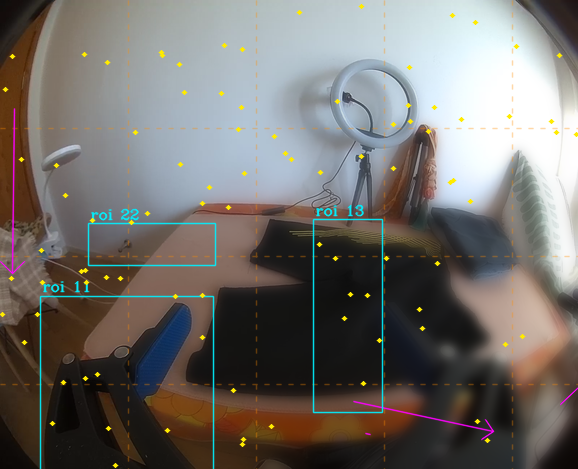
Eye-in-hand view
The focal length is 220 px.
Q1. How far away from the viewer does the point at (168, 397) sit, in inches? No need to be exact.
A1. around 8 inches

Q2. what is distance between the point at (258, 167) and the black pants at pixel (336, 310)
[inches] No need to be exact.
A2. around 20 inches

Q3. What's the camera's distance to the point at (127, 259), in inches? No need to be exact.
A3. around 37 inches

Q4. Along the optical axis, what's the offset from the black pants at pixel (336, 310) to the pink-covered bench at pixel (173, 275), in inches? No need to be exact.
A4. around 3 inches

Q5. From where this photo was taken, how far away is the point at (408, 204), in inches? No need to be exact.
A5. around 26 inches

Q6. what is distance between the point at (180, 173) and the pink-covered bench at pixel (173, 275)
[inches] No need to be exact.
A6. around 17 inches

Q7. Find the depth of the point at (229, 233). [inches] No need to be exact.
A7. around 22 inches

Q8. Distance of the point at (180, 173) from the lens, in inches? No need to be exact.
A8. around 27 inches

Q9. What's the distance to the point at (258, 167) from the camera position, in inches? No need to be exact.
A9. around 26 inches

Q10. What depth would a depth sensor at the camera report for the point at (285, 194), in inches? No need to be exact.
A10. around 28 inches

